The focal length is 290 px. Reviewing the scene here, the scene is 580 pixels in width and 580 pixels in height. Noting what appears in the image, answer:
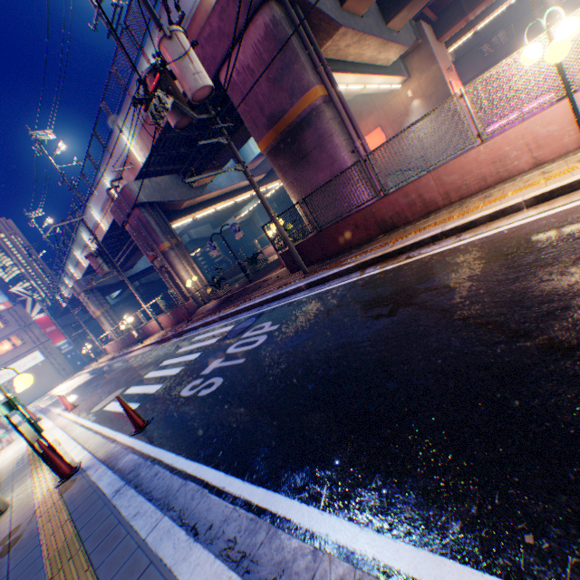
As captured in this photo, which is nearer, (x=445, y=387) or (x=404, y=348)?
(x=445, y=387)

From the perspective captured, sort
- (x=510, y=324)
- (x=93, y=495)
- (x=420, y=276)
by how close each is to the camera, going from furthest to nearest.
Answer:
1. (x=420, y=276)
2. (x=93, y=495)
3. (x=510, y=324)

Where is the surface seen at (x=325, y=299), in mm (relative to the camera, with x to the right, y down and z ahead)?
(858, 228, 6953)

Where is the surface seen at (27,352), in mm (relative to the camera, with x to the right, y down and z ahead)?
(-34661, 8201, 38312)

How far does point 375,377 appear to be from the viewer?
3.23 metres

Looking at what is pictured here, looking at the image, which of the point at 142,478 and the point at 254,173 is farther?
the point at 254,173

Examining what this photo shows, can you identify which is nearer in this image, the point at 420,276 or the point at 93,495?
the point at 93,495

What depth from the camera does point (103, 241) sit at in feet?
86.8

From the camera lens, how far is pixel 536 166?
6.19 metres

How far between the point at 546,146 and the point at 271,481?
7915 millimetres

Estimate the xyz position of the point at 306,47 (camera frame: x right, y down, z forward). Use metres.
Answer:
(0.54, -7.82, 9.35)

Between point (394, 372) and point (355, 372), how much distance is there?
1.74 feet

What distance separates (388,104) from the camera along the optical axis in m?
23.1

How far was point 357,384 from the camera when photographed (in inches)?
130

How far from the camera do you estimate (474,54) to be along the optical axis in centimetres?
3669

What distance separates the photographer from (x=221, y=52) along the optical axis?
1041 cm

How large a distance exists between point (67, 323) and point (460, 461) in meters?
66.3

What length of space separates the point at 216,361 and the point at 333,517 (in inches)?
227

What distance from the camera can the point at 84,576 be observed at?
8.52 feet

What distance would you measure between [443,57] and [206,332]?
27.5m

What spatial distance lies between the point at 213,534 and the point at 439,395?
7.52ft

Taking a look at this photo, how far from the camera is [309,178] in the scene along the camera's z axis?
36.4ft

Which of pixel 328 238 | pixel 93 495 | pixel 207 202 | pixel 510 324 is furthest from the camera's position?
pixel 207 202
